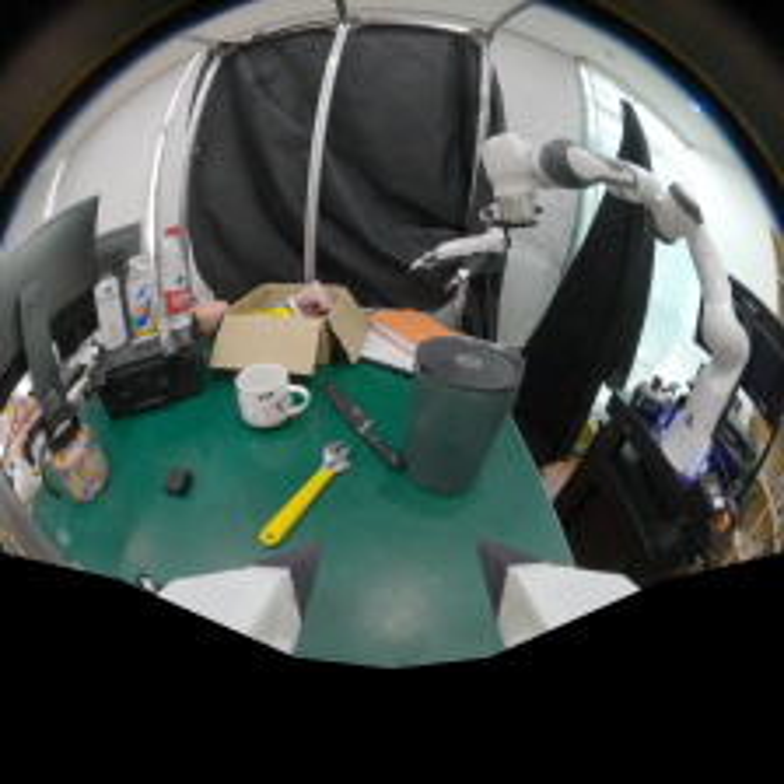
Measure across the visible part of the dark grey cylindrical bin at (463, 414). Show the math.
True size ~ 10.9 cm
Edge pixels: (412, 409), (503, 421)
Apparent size = sqrt((503 - 412)**2 + (421 - 409)**2) = 92 px
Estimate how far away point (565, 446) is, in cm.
131.8
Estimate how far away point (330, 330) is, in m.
0.675
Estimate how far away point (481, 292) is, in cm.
87.0
